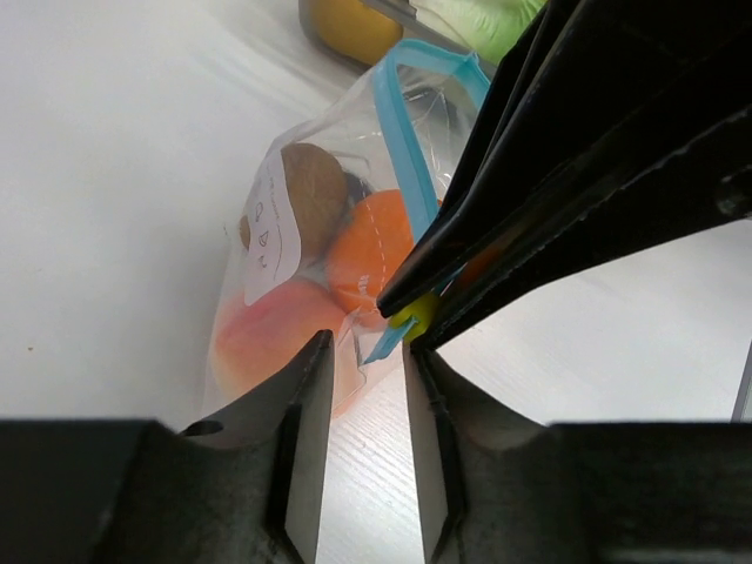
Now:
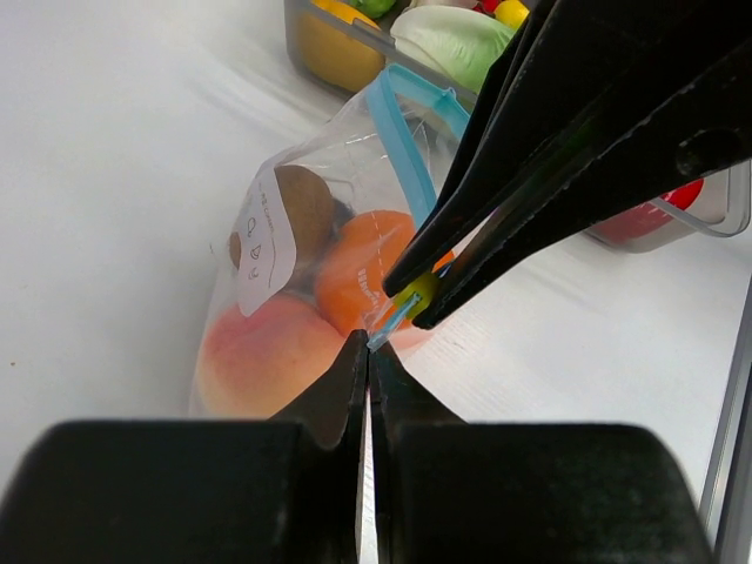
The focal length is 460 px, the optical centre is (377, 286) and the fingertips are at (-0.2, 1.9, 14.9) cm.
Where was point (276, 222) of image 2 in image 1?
[281, 210]
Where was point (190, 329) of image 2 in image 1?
[204, 311]
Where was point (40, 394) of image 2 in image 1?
[58, 378]
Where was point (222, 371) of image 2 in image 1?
[232, 358]
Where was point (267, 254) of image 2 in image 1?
[274, 242]
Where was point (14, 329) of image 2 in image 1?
[30, 314]
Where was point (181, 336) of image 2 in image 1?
[194, 318]
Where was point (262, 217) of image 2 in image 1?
[269, 203]
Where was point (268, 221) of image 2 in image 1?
[274, 208]
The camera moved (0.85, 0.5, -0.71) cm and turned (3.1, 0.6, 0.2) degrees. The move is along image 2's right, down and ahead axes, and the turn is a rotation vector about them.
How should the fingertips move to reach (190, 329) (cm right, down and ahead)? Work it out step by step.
Same point in image 1: (204, 311)
Lens distortion: small
With the camera's turn undone = (204, 311) rotated by (-3.1, -0.6, -0.2) degrees = (198, 337)
Parallax in x = 198 - 190 = 8 px, too small to triangulate
Depth by eye ≈ 29.2 cm
Right of the camera = (x - centre x) × depth / focal length = (190 - 377) × 29.2 / 460 = -11.9 cm
Down from the camera = (y - centre y) × depth / focal length = (329 - 286) × 29.2 / 460 = 2.7 cm
From the fingertips = (right, down, depth) - fingertips = (-11.9, 2.7, 29.2) - (-0.2, 1.9, 14.9) = (-11.7, 0.8, 14.3) cm
Between the fingers? no
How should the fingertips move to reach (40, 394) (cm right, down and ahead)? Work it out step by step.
Same point in image 1: (58, 378)
Lens distortion: small
With the camera's turn undone = (58, 378) rotated by (-3.1, -0.6, -0.2) degrees = (47, 406)
Parallax in y = 406 - 394 = 12 px
Pixels from centre = 406 - 286 = 120 px
Depth = (focal length × move down - pixels from centre × move ahead) / parallax = (460 × 0.5 - 120 × (-0.71)) / 12 = (230 - (-85.2)) / 12 = 315.2 / 12 = 26.3 cm
Right of the camera ≈ -19.6 cm
Down from the camera ≈ 6.2 cm
From the fingertips = (right, down, depth) - fingertips = (-19.6, 6.2, 26.3) - (-0.2, 1.9, 14.9) = (-19.4, 4.3, 11.4) cm
Between the fingers? no
